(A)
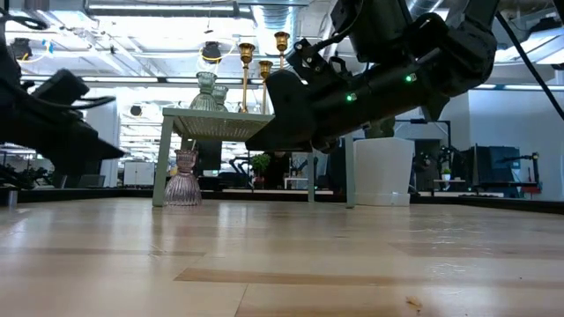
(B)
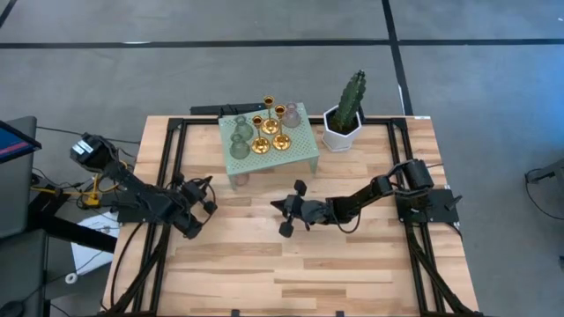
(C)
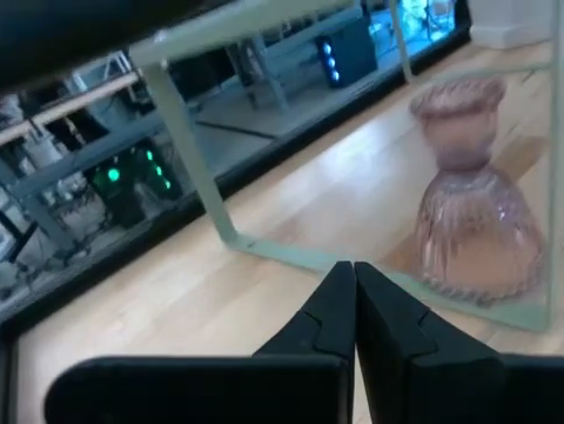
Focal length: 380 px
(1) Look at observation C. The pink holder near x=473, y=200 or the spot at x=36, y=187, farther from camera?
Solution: the spot at x=36, y=187
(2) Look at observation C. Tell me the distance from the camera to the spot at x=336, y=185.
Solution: approximately 34.1 cm
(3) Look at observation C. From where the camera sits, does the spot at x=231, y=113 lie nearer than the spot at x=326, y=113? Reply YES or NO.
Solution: NO
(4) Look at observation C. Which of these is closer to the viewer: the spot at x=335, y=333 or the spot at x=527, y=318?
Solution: the spot at x=335, y=333
